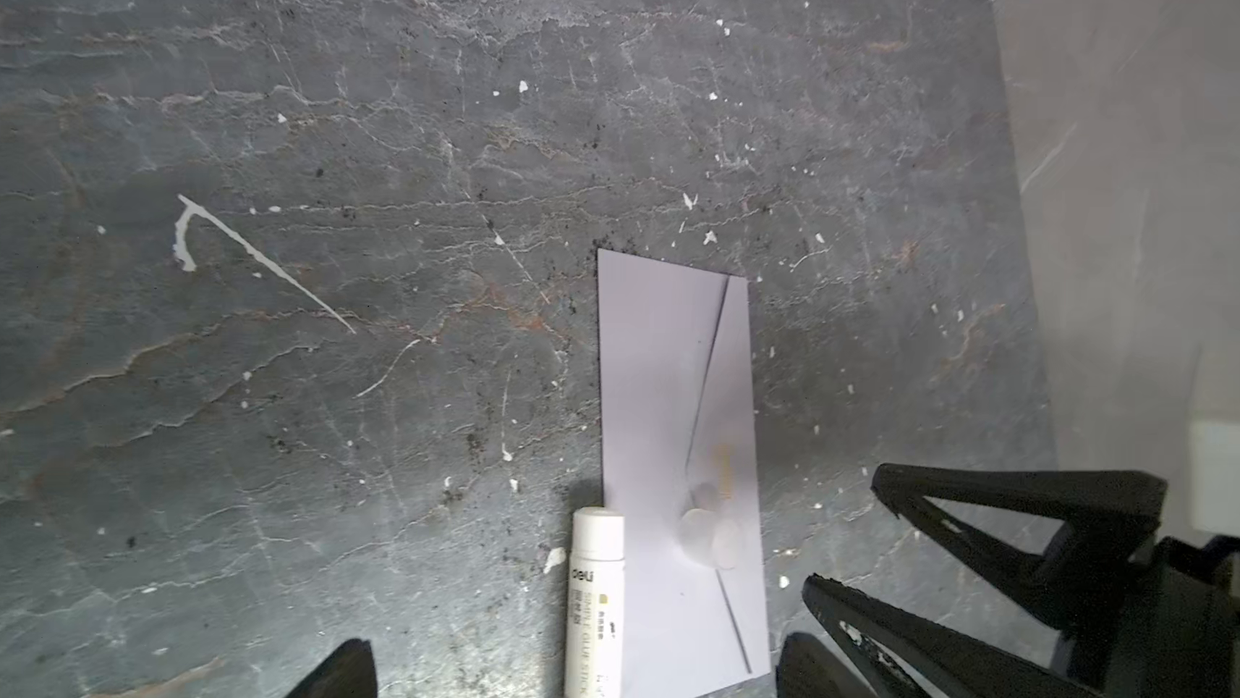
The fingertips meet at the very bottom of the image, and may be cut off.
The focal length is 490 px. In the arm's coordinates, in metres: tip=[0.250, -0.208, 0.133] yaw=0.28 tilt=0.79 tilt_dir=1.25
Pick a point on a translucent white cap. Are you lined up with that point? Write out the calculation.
Translucent white cap: pixel (596, 539)
Where the gripper would land if lowered straight down: (425, 569)
Offset right in the picture ≈ 0.069 m
Offset up in the picture ≈ 0.009 m
Picture right, in the arm's axes = (cos(yaw), sin(yaw)) = (cos(0.28), sin(0.28)) = (0.961, 0.276)
Picture up, in the arm's axes = (-sin(yaw), cos(yaw)) = (-0.276, 0.961)
Move = offset right × picture right + offset up × picture up = 0.069 × (0.961, 0.276) + 0.009 × (-0.276, 0.961) = (0.064, 0.028) m
Goal = tip + move = (0.250, -0.208) + (0.064, 0.028) = (0.314, -0.180) m
Length of the move = √(0.064² + 0.028²) = 0.070 m
Lined up (within 0.02 m)? 0.070 ≥ 0.02, so no
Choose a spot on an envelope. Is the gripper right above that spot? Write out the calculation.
Envelope: pixel (673, 313)
Where the gripper would land if lowered straight down: (425, 569)
Offset right in the picture ≈ 0.129 m
Offset up in the picture ≈ 0.119 m
Picture right, in the arm's axes = (cos(yaw), sin(yaw)) = (cos(0.28), sin(0.28)) = (0.961, 0.276)
Picture up, in the arm's axes = (-sin(yaw), cos(yaw)) = (-0.276, 0.961)
Move = offset right × picture right + offset up × picture up = 0.129 × (0.961, 0.276) + 0.119 × (-0.276, 0.961) = (0.091, 0.150) m
Goal = tip + move = (0.250, -0.208) + (0.091, 0.150) = (0.341, -0.058) m
Length of the move = √(0.091² + 0.150²) = 0.175 m
Lined up (within 0.02 m)? 0.175 ≥ 0.02, so no
